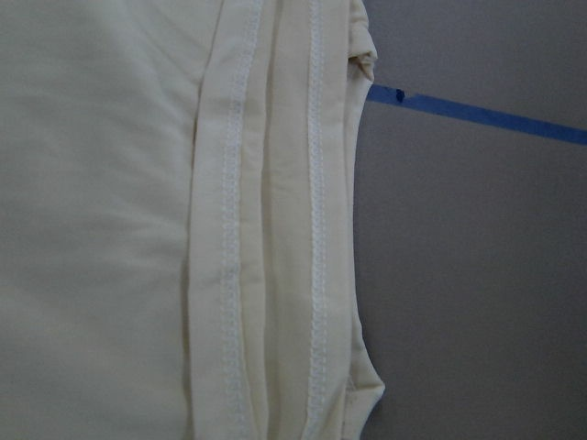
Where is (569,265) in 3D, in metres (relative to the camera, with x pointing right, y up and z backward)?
(0.147, -0.025, -0.226)

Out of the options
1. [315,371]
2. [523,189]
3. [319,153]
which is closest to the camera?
[315,371]

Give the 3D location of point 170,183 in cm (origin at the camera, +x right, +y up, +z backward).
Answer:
(-5.3, 1.5, -18.2)

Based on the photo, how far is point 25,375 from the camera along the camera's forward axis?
0.149 metres

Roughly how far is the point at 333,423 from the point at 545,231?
0.500 ft

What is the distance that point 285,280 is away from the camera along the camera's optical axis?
7.20 inches

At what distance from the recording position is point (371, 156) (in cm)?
21.2

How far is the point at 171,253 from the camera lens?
173 mm

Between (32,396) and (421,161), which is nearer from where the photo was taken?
(32,396)

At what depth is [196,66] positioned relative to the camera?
201 mm

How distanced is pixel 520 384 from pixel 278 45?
203 mm

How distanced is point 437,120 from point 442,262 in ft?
0.255

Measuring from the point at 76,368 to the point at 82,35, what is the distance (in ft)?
0.469

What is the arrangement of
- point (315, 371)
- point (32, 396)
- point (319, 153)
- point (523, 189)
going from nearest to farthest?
point (32, 396) → point (315, 371) → point (319, 153) → point (523, 189)

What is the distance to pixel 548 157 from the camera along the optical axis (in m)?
0.242

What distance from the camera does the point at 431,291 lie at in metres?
0.202

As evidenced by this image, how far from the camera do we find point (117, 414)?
15.4 centimetres

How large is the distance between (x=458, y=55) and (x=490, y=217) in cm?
9.7

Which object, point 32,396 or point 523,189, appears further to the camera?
point 523,189

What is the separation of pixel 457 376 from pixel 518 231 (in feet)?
0.276

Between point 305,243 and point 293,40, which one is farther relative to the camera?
point 293,40

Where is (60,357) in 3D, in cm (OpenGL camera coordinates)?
(-8.5, -5.0, -15.4)

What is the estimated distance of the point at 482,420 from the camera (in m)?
0.192
